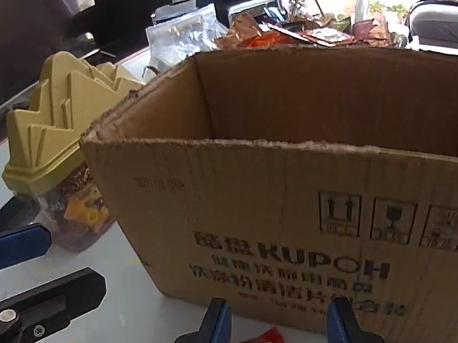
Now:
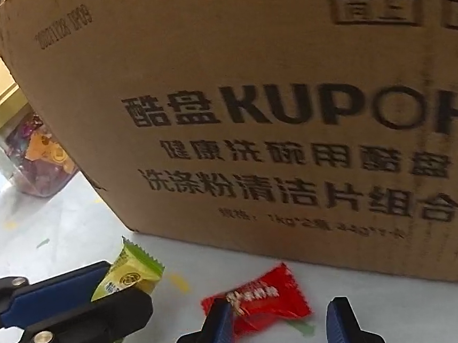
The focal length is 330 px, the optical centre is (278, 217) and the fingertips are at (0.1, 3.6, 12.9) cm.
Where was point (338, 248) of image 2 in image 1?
[311, 321]
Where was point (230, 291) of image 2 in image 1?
out of view
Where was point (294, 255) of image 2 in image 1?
[283, 322]
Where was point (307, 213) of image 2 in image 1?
[295, 301]
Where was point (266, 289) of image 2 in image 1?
out of view
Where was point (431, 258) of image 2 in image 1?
[366, 329]
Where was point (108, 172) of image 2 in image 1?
[162, 259]
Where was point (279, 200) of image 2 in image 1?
[279, 293]
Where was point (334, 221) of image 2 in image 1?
[309, 307]
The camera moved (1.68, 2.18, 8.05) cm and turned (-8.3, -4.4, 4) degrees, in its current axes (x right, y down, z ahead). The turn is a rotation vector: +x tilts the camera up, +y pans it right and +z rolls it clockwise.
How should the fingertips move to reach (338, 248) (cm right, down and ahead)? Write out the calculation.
In image 1: (311, 321)
Lens distortion: too large to triangulate
Depth by eye ≈ 12.5 cm
Right of the camera = (x - centre x) * depth / focal length = (338 - 278) * 12.5 / 330 = 2.3 cm
Down from the camera = (y - centre y) * depth / focal length = (248 - 217) * 12.5 / 330 = 1.2 cm
From the fingertips = (right, down, depth) - fingertips = (2.3, 1.2, 12.5) - (0.1, 3.6, 12.9) = (2.2, -2.4, -0.4) cm
Is that point where the fingertips would close? no
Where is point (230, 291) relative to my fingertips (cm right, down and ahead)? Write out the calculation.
In image 1: out of view, so can't triangulate
Depth by eye ≈ 13.8 cm
Right of the camera = (x - centre x) * depth / focal length = (230 - 278) * 13.8 / 330 = -2.0 cm
Down from the camera = (y - centre y) * depth / focal length = (291 - 217) * 13.8 / 330 = 3.1 cm
From the fingertips = (right, down, depth) - fingertips = (-2.0, 3.1, 13.8) - (0.1, 3.6, 12.9) = (-2.1, -0.5, 0.9) cm
Is that point where the fingertips would close? maybe
